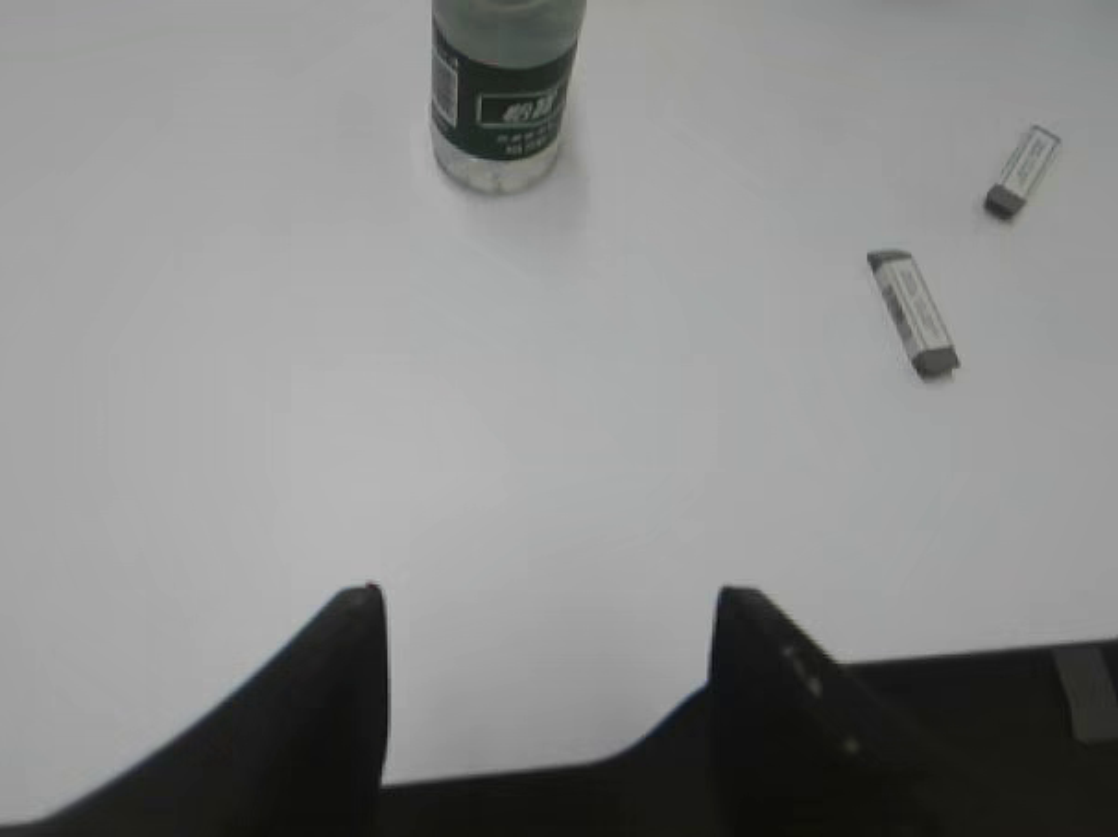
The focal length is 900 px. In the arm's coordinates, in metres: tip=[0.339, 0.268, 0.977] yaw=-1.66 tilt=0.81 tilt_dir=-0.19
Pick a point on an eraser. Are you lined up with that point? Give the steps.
Eraser: pixel (899, 277)
Spot straight below the gripper: (472, 775)
Gap right in the picture ≈ 0.181 m
Gap up in the picture ≈ 0.206 m
Picture right, in the arm's axes = (cos(yaw), sin(yaw)) = (cos(-1.66), sin(-1.66)) = (-0.089, -0.996)
Picture up, in the arm's axes = (-sin(yaw), cos(yaw)) = (0.996, -0.089)
Move = gap right × picture right + gap up × picture up = 0.181 × (-0.089, -0.996) + 0.206 × (0.996, -0.089) = (0.189, -0.199) m
New position = tip + move = (0.339, 0.268) + (0.189, -0.199) = (0.528, 0.069) m
Distance to move = √(0.189² + (-0.199)²) = 0.274 m
Lined up (within 0.02 m)? 0.274 ≥ 0.02, so no
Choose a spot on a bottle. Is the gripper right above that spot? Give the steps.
Bottle: pixel (504, 54)
Spot straight below the gripper: (472, 775)
Gap right in the picture ≈ 0.000 m
Gap up in the picture ≈ 0.243 m
Picture right, in the arm's axes = (cos(yaw), sin(yaw)) = (cos(-1.66), sin(-1.66)) = (-0.089, -0.996)
Picture up, in the arm's axes = (-sin(yaw), cos(yaw)) = (0.996, -0.089)
Move = gap right × picture right + gap up × picture up = 0.000 × (-0.089, -0.996) + 0.243 × (0.996, -0.089) = (0.242, -0.022) m
New position = tip + move = (0.339, 0.268) + (0.242, -0.022) = (0.581, 0.246) m
Distance to move = √(0.242² + (-0.022)²) = 0.243 m
Lined up (within 0.02 m)? 0.243 ≥ 0.02, so no
